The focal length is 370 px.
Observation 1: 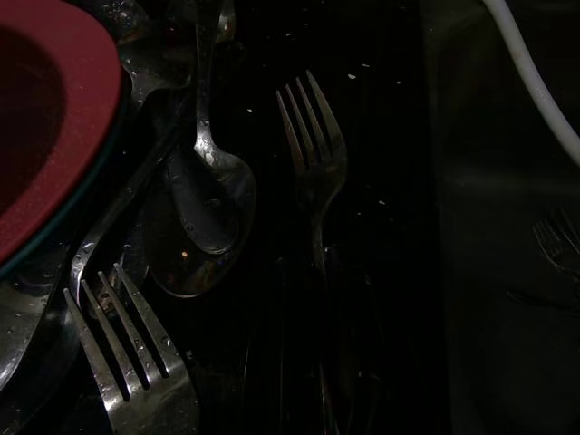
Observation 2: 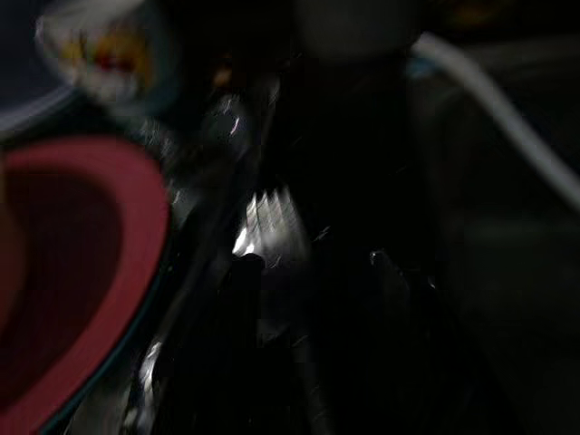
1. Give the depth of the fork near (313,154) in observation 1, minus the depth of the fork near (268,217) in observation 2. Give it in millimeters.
-48 millimetres.
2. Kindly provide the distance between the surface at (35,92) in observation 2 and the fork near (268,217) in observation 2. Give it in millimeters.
244 millimetres.
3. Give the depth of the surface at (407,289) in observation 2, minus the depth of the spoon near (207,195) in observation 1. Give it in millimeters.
-57 millimetres.
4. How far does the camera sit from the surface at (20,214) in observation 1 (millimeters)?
126 millimetres.
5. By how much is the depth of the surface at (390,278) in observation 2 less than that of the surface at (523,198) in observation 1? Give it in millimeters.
311 millimetres.
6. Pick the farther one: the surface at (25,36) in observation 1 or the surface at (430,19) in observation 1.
The surface at (430,19) in observation 1.
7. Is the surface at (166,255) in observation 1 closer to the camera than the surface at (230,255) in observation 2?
Yes.
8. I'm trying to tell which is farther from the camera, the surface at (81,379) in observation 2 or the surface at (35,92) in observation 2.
The surface at (35,92) in observation 2.
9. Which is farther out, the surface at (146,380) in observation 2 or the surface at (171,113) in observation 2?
The surface at (171,113) in observation 2.
